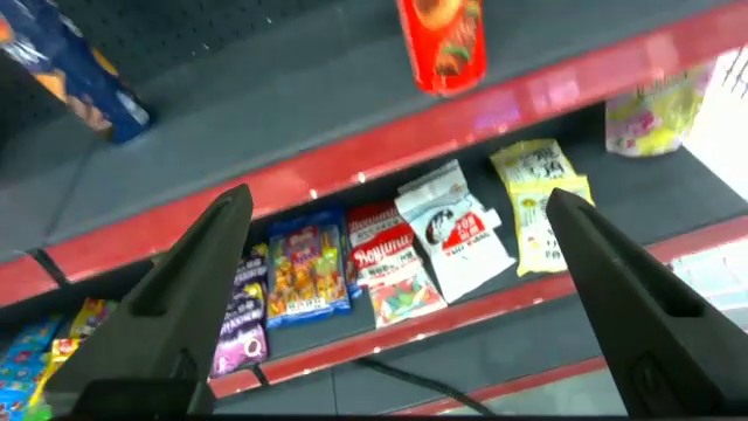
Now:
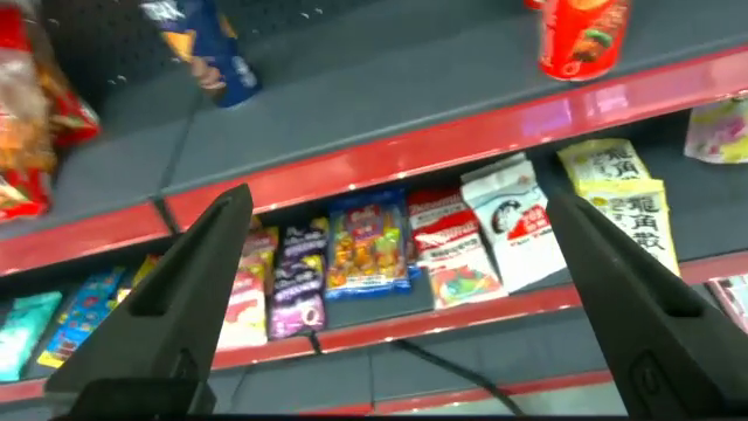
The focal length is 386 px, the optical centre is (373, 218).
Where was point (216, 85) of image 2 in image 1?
[104, 125]
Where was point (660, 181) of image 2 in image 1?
[585, 178]
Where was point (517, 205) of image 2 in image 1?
[450, 214]
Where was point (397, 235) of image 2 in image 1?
[336, 255]
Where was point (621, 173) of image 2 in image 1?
[548, 173]
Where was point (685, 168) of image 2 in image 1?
[606, 163]
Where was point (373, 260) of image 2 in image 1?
[312, 283]
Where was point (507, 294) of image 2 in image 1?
[447, 305]
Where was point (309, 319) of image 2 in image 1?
[251, 351]
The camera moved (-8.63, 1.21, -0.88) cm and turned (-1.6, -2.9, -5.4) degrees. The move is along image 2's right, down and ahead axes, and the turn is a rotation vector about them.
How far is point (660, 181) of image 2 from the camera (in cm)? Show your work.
Match in image 1: (585, 178)
Lens distortion: small
With the camera's turn undone = (585, 178) rotated by (1.6, 2.9, 5.4) degrees = (615, 187)
Disparity in x = 615 - 660 = -45 px
Pixels from centre = 615 - 373 = 242 px
Depth = (focal length * move right - pixels from centre * move ahead) / disparity = (386 * (-8.63) - 242 * (-0.88)) / (-45) = (-3331.18 - (-212.96)) / (-45) = -3118.22 / (-45) = 69.3 cm
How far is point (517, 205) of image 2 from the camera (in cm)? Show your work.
Match in image 1: (450, 214)
Lens distortion: small
With the camera's turn undone = (450, 214) rotated by (1.6, 2.9, 5.4) degrees = (471, 211)
Disparity in x = 471 - 517 = -46 px
Pixels from centre = 471 - 373 = 98 px
Depth = (focal length * move right - pixels from centre * move ahead) / disparity = (386 * (-8.63) - 98 * (-0.88)) / (-46) = (-3331.18 - (-86.24)) / (-46) = -3244.94 / (-46) = 70.5 cm
